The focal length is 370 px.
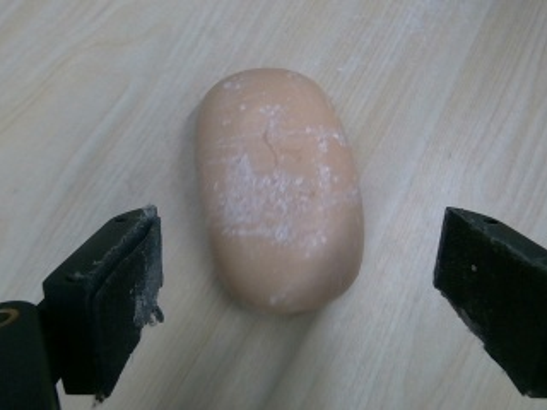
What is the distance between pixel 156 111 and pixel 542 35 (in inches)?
7.52

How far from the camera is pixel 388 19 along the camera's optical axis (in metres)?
0.18

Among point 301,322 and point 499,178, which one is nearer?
point 301,322

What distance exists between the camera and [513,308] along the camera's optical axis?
0.237 feet

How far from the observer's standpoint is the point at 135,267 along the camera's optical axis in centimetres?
8.1

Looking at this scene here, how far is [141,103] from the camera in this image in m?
0.15

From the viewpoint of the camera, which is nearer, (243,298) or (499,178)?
(243,298)

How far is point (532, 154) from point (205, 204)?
0.487 ft

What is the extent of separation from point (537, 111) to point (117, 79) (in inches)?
7.55

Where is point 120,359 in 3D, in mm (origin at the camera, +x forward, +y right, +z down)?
(74, -31, 31)

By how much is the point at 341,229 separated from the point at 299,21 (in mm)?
105

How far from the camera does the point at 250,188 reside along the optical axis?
0.13 meters

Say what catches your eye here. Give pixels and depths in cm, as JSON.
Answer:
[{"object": "soap", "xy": [277, 187], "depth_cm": 12.7}]

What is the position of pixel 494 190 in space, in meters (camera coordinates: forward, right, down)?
(0.163, 0.097, -0.006)

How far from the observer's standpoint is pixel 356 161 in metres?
0.16

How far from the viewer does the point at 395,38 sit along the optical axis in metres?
0.18

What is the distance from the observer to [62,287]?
62 mm

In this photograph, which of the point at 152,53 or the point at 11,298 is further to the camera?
the point at 152,53
